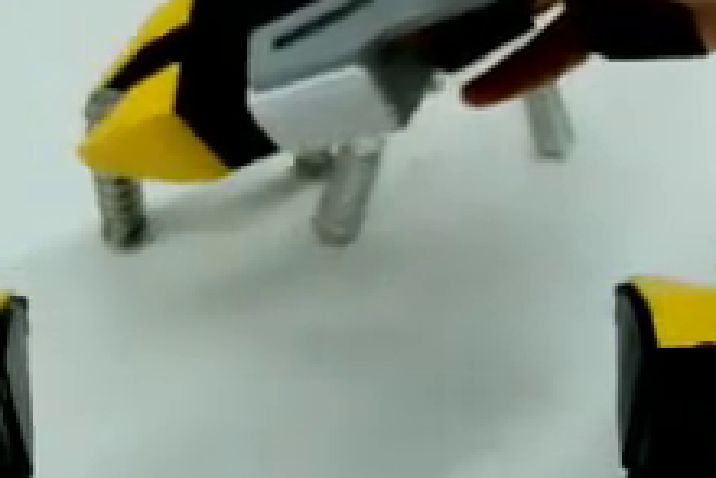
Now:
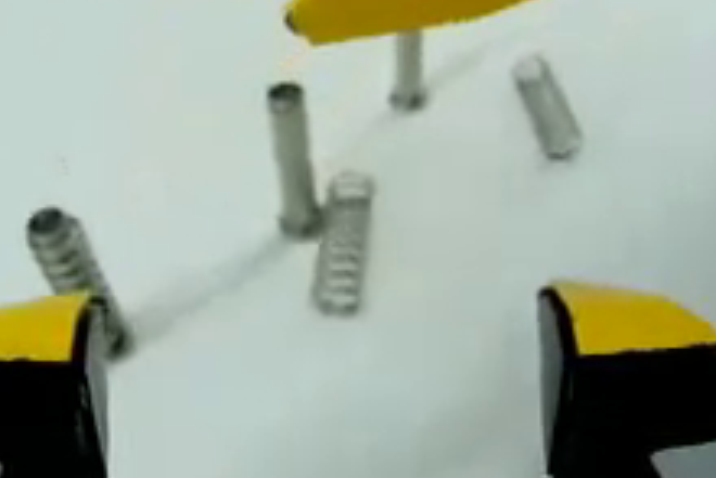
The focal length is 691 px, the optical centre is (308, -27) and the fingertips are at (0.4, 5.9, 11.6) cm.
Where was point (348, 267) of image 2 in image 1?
[350, 208]
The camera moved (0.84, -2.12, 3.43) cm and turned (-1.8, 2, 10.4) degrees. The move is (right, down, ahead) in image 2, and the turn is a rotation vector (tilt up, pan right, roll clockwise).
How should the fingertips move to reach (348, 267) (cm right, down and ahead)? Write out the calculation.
Match in image 1: (350, 208)
Lens distortion: too large to triangulate
Depth by eye ≈ 20.3 cm
Right of the camera ≈ 1.3 cm
Down from the camera ≈ 9.2 cm
Offset = (right, down, depth) − fingertips = (1.3, 9.2, 20.3) − (0.4, 5.9, 11.6) = (0.9, 3.3, 8.7) cm
Would the fingertips close on that exact spot? no
